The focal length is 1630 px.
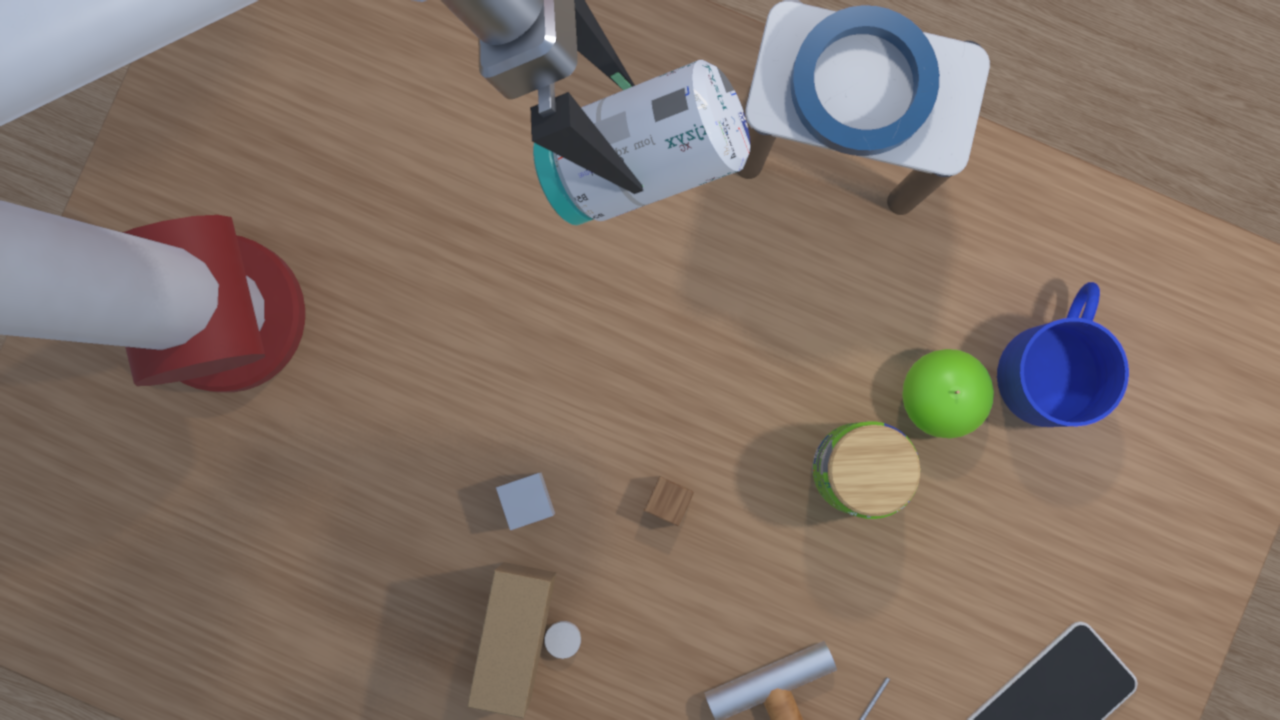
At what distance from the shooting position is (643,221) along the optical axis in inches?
55.18

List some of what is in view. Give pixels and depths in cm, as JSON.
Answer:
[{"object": "jar", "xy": [654, 142], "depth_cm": 102.5}, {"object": "cube", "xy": [668, 501], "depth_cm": 135.8}]

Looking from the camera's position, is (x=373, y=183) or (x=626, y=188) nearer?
(x=626, y=188)

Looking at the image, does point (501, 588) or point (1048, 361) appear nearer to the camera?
point (501, 588)

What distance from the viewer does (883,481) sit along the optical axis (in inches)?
50.64

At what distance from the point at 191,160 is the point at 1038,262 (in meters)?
0.735

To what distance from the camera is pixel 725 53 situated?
1409mm

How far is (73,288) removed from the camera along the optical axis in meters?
0.976

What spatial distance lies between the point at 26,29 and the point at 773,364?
2.642 feet

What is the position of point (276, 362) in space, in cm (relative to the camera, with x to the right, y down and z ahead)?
(-30.4, 0.2, 136.2)

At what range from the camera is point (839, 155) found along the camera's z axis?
4.608ft

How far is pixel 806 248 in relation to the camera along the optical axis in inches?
55.13

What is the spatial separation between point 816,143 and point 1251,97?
1.217 meters

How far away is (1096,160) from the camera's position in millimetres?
2180

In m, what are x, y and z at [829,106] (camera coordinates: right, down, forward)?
(0.140, -0.188, 1.203)

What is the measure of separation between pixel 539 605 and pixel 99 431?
417mm

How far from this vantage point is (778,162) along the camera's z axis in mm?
1404

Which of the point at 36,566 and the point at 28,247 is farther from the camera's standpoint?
the point at 36,566
